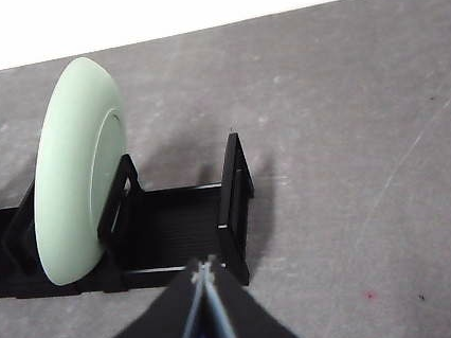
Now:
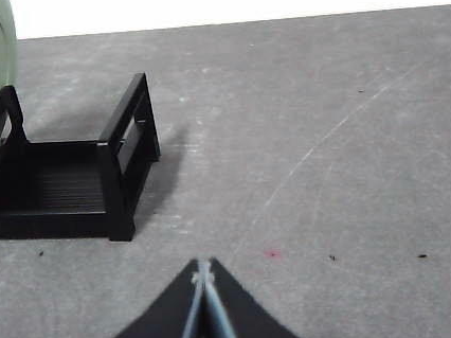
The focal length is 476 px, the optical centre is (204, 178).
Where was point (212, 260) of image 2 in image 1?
[320, 303]
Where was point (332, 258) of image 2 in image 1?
[422, 297]
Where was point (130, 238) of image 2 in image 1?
[247, 283]
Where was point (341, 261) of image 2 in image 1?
[429, 300]
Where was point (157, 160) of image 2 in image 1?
[252, 196]
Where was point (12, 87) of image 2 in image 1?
[127, 155]
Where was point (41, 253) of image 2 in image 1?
hidden
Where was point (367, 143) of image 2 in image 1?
[443, 165]
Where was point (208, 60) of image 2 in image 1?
[277, 66]
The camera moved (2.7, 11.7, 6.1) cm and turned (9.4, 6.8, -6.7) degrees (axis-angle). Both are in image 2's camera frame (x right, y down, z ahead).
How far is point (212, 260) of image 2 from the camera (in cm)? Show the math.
Same point in image 1: (320, 303)
Lens distortion: small
Without the rotation = (320, 303) rotated by (-9.4, -6.8, 6.7) degrees = (246, 398)
Disparity in y = 398 - 260 = 138 px
Pixels from centre = 398 - 178 = 220 px
Depth = (focal length × move down - pixels from centre × move ahead) / disparity = (476 × 11.7 - 220 × 6.1) / 138 = (5569.2 - 1342) / 138 = 4227.2 / 138 = 30.6 cm
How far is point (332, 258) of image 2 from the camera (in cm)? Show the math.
Same point in image 1: (422, 297)
Lens distortion: small
Without the rotation = (422, 297) rotated by (-9.4, -6.8, 6.7) degrees = (348, 399)
Disparity in y = 399 - 258 = 141 px
Pixels from centre = 399 - 178 = 221 px
Depth = (focal length × move down - pixels from centre × move ahead) / disparity = (476 × 11.7 - 221 × 6.1) / 141 = (5569.2 - 1348.1) / 141 = 4221.1 / 141 = 29.9 cm
